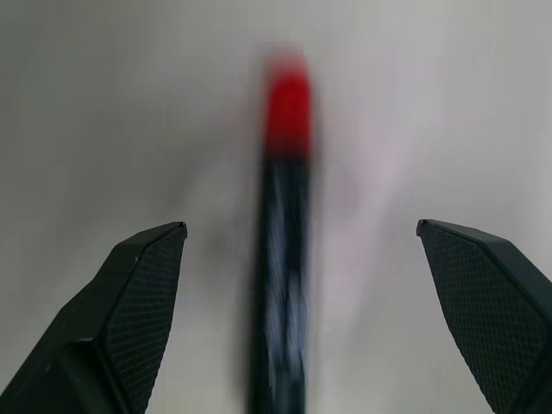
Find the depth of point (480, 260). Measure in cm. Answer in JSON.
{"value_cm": 7.2}
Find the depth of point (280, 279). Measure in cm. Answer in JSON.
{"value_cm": 11.2}
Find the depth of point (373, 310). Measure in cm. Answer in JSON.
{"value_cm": 12.1}
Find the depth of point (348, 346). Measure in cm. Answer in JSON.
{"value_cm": 11.8}
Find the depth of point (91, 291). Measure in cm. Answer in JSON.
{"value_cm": 6.3}
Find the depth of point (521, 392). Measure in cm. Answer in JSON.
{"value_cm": 6.0}
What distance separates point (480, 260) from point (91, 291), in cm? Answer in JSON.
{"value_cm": 7.9}
